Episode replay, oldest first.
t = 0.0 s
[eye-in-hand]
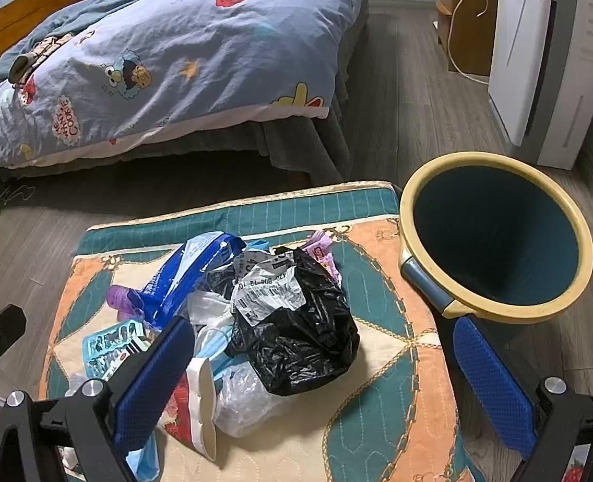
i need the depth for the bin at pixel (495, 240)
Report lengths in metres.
The camera is 0.47 m from the bin at pixel (495, 240).
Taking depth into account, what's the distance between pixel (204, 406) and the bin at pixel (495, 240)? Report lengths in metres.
It's about 0.49 m.
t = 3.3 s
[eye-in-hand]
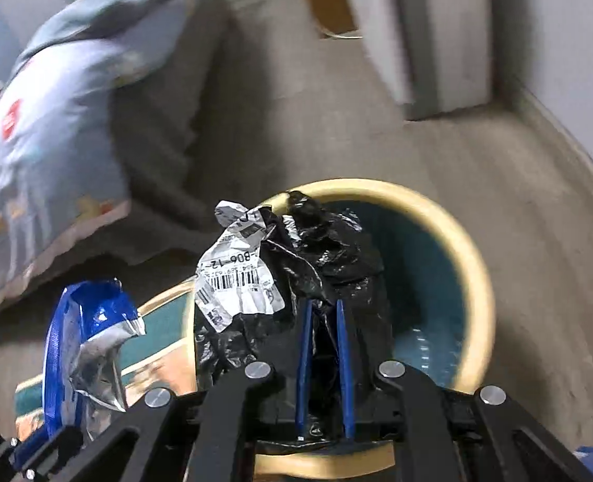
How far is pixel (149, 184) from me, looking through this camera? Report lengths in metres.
Depth: 0.51 m.
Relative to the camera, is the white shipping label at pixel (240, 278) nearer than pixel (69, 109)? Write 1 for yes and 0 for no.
1
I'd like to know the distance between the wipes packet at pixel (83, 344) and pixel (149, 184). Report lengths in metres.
Just about 0.43 m.
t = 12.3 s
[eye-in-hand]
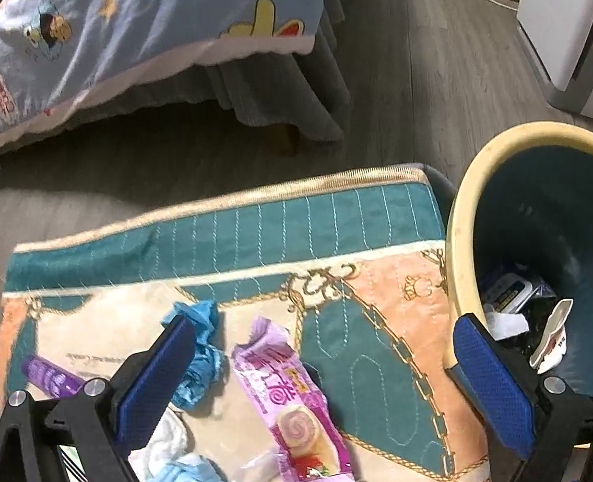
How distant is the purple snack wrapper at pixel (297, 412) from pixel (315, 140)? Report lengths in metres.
I get 0.49 m.
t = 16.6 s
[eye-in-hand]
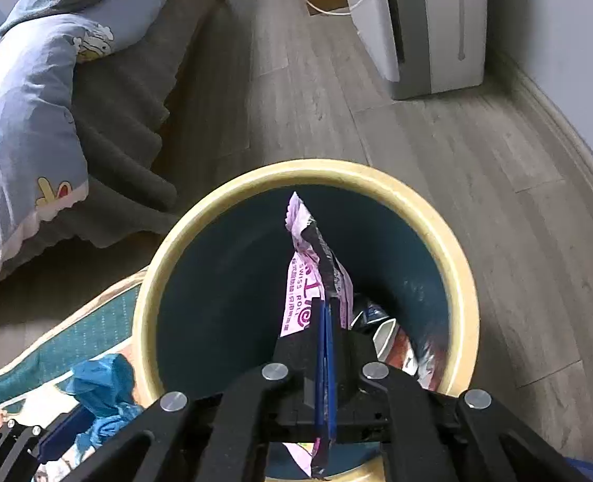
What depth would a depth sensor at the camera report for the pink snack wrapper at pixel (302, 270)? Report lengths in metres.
The pink snack wrapper at pixel (302, 270) sits about 0.15 m away.
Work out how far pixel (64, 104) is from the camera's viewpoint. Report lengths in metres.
Roughly 0.30 m.
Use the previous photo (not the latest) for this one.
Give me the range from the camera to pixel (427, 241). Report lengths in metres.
I'd estimate 0.21 m.
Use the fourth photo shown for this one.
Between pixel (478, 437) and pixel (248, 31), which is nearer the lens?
I'd say pixel (478, 437).
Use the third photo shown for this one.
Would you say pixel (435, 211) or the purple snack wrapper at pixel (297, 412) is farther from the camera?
Probably pixel (435, 211).
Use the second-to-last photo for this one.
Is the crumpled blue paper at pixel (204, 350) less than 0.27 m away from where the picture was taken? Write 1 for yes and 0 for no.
1
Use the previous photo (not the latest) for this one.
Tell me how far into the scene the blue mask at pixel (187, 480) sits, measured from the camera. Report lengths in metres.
0.15 m from the camera.
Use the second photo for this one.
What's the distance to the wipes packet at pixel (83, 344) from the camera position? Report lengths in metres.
Looks like 0.14 m.
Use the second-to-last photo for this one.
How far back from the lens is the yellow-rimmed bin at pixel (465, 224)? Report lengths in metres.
The yellow-rimmed bin at pixel (465, 224) sits about 0.18 m away.
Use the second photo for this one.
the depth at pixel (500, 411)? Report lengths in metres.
0.06 m or so.
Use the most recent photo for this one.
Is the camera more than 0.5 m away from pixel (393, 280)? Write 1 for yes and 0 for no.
0
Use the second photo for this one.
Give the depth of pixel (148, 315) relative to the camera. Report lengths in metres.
That's 0.34 m.
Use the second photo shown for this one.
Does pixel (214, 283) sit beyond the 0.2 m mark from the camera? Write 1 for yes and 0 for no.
0
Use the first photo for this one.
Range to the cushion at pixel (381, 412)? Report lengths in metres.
Roughly 0.25 m from the viewpoint.
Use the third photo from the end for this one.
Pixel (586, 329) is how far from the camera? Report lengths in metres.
0.33 m, roughly.
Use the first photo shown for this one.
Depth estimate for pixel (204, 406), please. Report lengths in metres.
The camera is 0.24 m from pixel (204, 406).
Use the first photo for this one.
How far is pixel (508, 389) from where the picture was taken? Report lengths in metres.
About 0.07 m.
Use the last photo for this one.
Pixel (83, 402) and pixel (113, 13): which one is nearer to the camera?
Pretty sure it's pixel (83, 402).
